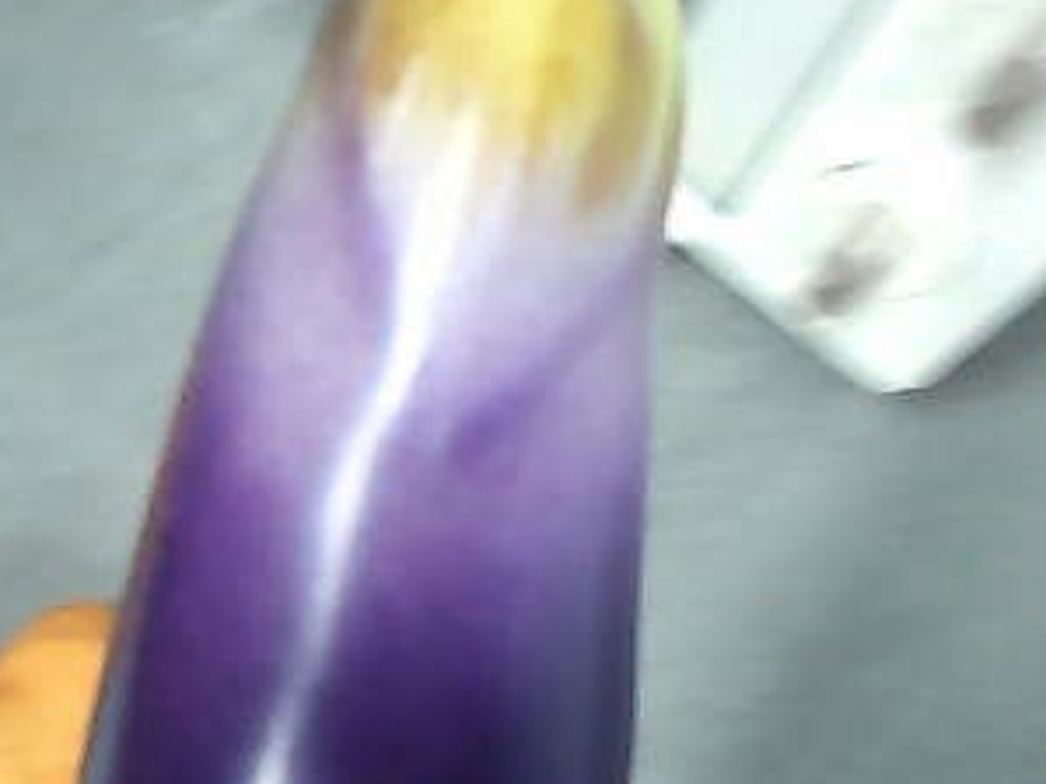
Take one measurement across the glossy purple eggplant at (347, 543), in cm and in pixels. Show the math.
Actual span ≈ 2.8 cm
Opposite edges: (143, 528), (638, 565)
Span in the image = √((638 − 143)² + (565 − 528)²) = 496 px
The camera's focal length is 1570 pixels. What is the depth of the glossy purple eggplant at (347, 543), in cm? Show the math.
Distance from the camera = focal length × actual span ÷ span in the image = 1570 × 2.8 ÷ 496 = 8.9 cm
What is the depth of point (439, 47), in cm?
8.8
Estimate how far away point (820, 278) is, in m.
0.381
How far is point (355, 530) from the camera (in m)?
0.083
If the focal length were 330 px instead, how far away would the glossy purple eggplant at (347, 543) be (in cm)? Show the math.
Distance from the camera = focal length × actual span ÷ span in the image = 330 × 2.8 ÷ 496 = 1.9 cm
